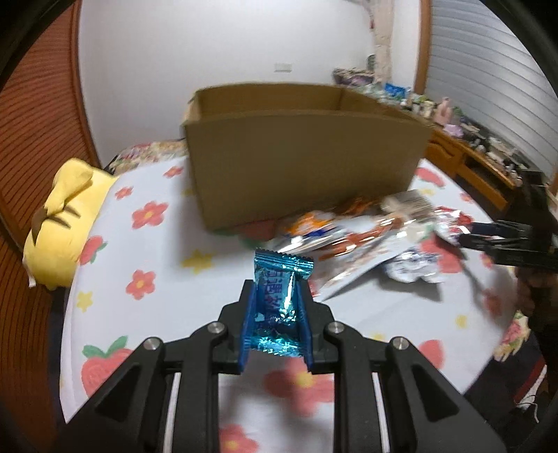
further back: the spot at x=330, y=349 or the spot at x=168, y=233: The spot at x=168, y=233.
closer one (the spot at x=162, y=95, the spot at x=191, y=164): The spot at x=191, y=164.
the spot at x=387, y=106 vs the spot at x=399, y=151 farther: The spot at x=387, y=106.
